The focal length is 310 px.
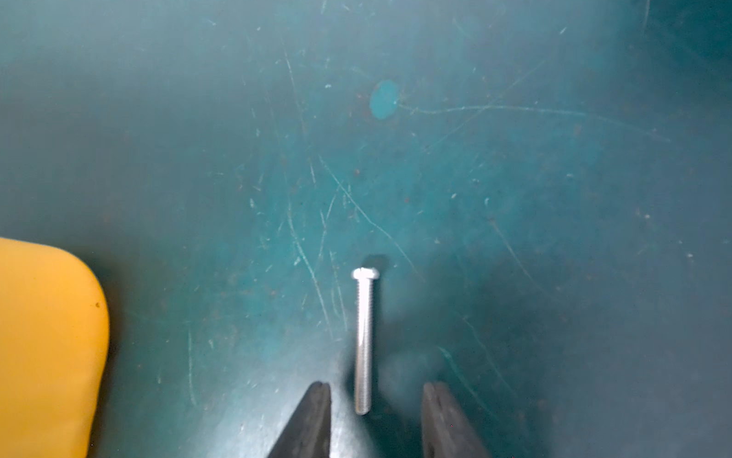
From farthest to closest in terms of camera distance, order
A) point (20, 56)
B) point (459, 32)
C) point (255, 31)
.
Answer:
point (20, 56) → point (255, 31) → point (459, 32)

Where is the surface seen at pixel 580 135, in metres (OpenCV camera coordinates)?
(0.071, -0.029, 0.103)

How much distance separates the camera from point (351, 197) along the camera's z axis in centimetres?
11.8

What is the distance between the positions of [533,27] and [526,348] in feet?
0.345

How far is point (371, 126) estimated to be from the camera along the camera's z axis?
122 millimetres

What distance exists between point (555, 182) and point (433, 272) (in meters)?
0.048

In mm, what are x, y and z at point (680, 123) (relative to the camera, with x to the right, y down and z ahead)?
(97, -30, 96)

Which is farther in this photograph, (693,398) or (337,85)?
(337,85)

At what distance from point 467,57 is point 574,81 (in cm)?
3.7

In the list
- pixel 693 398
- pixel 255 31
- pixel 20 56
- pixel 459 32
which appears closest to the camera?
pixel 693 398

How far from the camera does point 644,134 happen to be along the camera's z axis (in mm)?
98

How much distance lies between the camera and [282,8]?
0.145m

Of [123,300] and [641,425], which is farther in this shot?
[123,300]

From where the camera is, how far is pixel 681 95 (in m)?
0.098

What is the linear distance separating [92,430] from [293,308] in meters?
0.102

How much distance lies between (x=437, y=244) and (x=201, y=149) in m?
0.113

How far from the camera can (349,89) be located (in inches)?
5.02

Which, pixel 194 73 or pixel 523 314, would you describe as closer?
pixel 523 314

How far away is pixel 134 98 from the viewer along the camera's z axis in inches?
6.24

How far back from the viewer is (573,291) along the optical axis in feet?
0.312

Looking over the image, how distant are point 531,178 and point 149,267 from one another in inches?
6.20

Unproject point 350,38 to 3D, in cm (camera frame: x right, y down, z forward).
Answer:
(-0.6, -7.6, 13.2)

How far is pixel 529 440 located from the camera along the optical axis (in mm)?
91
